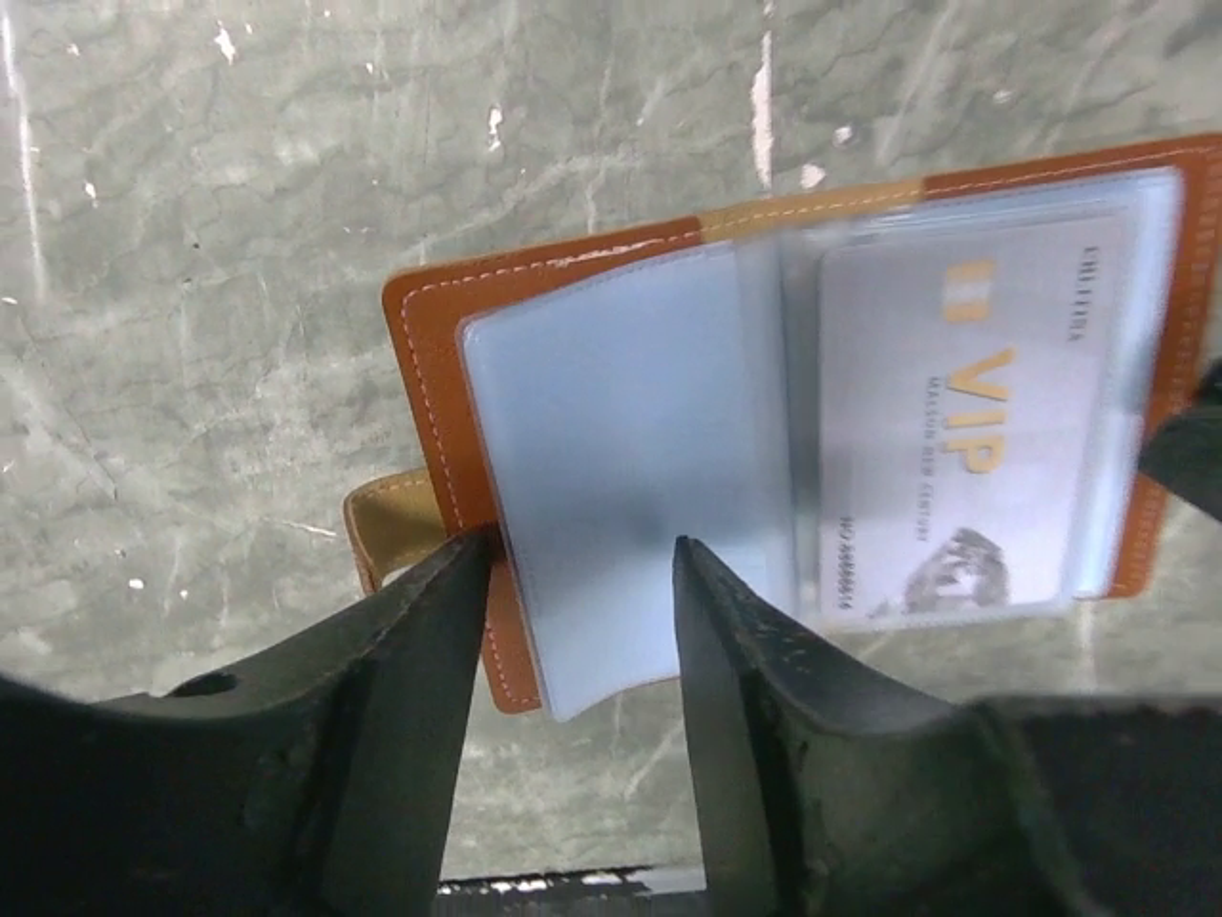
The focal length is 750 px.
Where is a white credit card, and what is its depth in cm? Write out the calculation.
Position in the image: (965, 339)
Opposite edges: (820, 418), (1095, 418)
Span in the image = 1095 − 820 = 275 px
True span ≈ 5.7 cm
Depth = focal length × true span ÷ span in the image = 750 × 5.7 ÷ 275 = 15.5 cm
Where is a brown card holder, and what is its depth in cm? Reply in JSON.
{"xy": [401, 514], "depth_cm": 16.1}
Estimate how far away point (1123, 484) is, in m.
0.160
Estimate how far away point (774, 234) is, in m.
0.137
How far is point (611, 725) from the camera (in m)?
0.201
